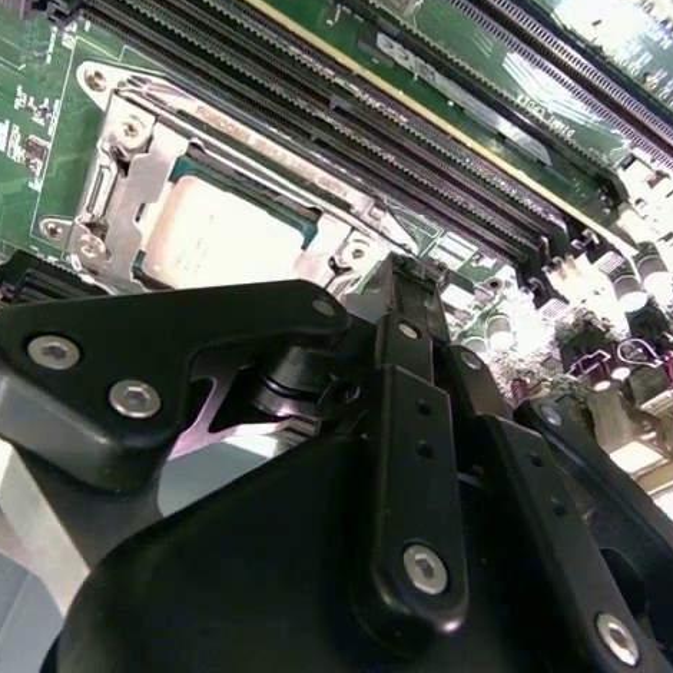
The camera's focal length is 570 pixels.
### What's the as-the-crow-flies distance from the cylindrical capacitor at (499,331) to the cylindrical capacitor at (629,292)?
1.6 inches

